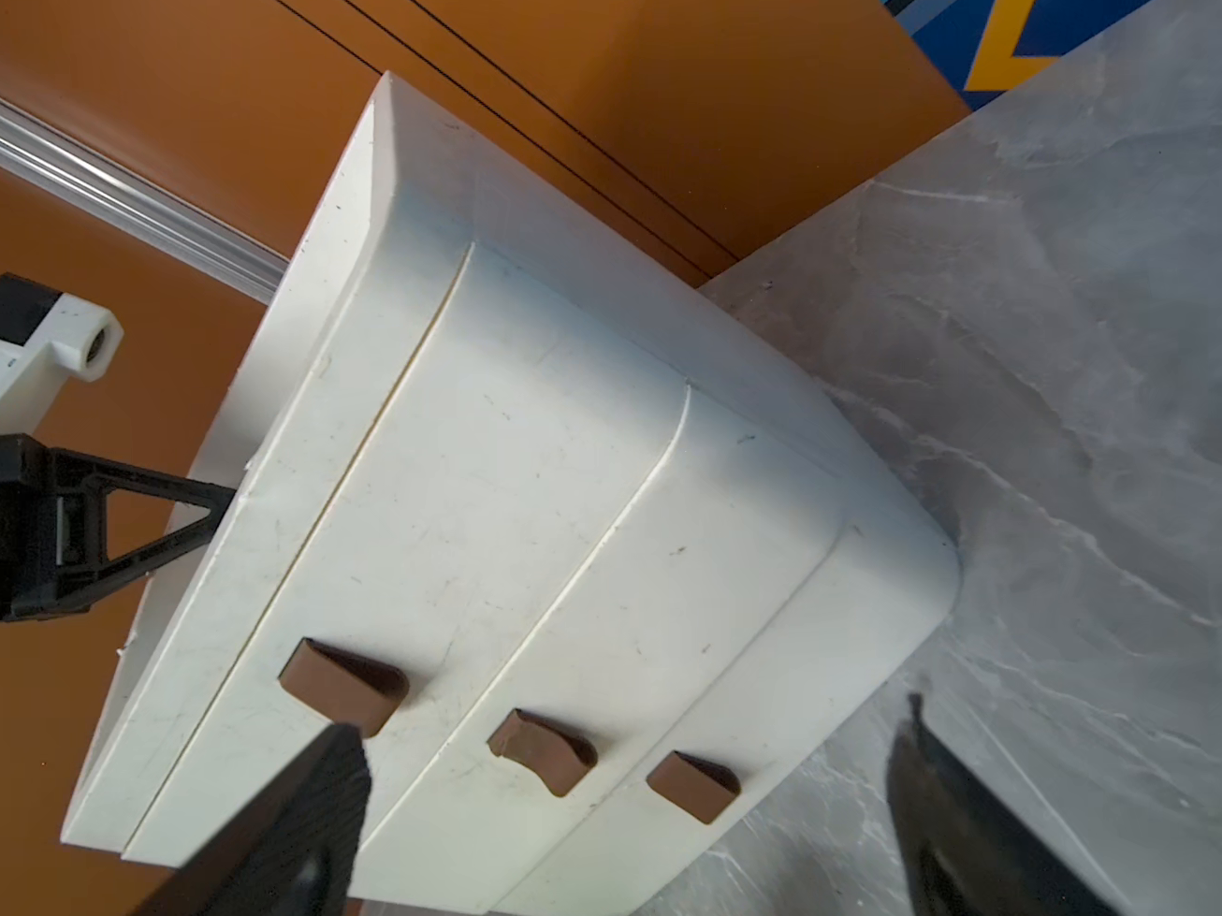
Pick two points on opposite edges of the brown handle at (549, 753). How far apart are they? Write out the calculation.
Actual size ≈ 3.6 cm
Edges: (502, 722), (583, 776)
Size in the image = √((583 − 502)² + (776 − 722)²) = 97 px
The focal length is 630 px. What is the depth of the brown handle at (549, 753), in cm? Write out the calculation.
Depth = focal length × actual size ÷ size in the image = 630 × 3.6 ÷ 97 = 23.4 cm
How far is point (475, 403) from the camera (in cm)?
16.9
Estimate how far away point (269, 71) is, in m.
0.505
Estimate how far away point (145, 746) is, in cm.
21.6
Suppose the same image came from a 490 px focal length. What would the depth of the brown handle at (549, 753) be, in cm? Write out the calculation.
Depth = focal length × actual size ÷ size in the image = 490 × 3.6 ÷ 97 = 18.2 cm
